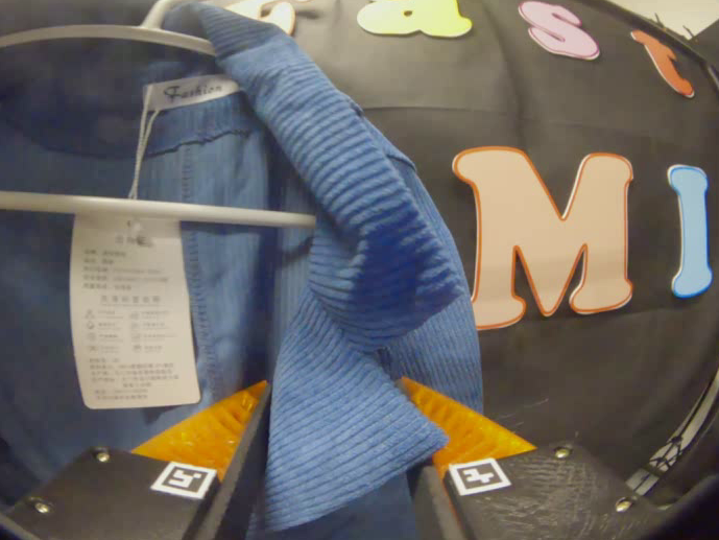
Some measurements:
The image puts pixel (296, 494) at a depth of 7.6 centimeters.
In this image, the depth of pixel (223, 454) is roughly 7.5 centimeters.
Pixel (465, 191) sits 47.6 centimeters from the camera.
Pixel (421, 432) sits 8.6 centimeters from the camera.
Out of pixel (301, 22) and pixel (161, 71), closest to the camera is pixel (161, 71).
